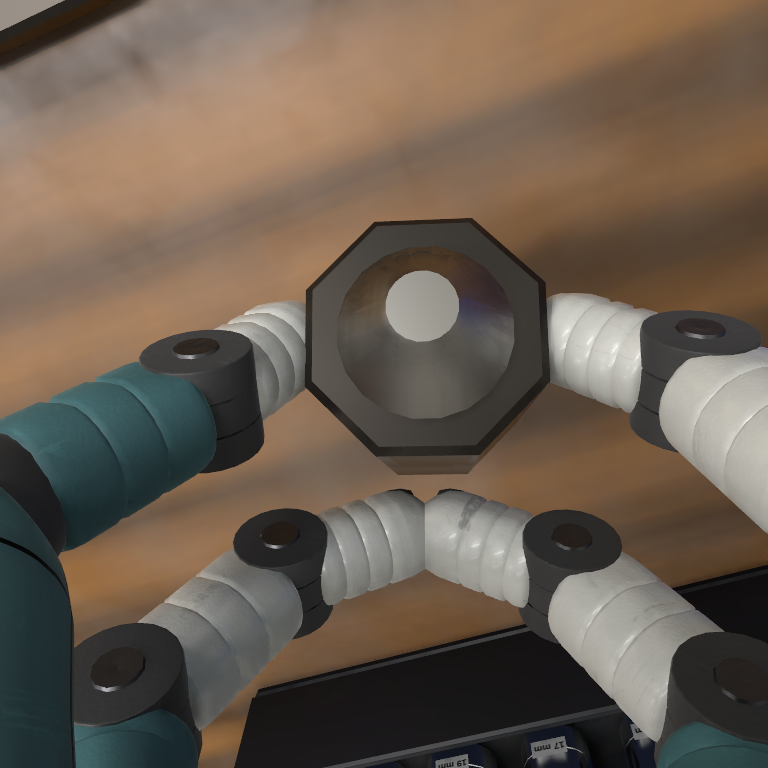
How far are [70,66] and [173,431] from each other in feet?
0.515

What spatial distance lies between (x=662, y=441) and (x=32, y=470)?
0.083m

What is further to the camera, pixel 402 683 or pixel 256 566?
pixel 402 683

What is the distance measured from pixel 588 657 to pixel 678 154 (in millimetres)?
153

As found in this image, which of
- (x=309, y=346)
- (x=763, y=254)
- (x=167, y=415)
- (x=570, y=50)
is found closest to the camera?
(x=167, y=415)

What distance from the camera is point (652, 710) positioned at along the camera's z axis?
9.9 centimetres

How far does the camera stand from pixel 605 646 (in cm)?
10.6

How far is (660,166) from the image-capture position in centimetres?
20.8

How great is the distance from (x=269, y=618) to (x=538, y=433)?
0.153 meters

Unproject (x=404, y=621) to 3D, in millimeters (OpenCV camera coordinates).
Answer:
(8, 93, 287)

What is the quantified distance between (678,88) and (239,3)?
12.1 centimetres

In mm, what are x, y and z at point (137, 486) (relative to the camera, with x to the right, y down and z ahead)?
(-31, 13, 91)

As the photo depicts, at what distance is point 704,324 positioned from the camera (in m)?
0.105

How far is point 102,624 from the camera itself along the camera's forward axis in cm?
29.6

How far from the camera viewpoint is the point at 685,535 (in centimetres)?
26.2

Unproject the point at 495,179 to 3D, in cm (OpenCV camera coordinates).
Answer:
(3.2, -5.9, 21.2)

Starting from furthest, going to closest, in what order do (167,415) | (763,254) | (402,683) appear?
(402,683) > (763,254) > (167,415)

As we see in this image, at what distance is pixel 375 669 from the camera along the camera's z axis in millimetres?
291

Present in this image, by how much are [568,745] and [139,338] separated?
22.7 cm

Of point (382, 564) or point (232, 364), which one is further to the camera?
point (382, 564)

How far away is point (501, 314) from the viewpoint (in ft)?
0.363

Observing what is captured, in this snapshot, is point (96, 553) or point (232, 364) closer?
point (232, 364)

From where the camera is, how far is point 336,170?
0.213 meters
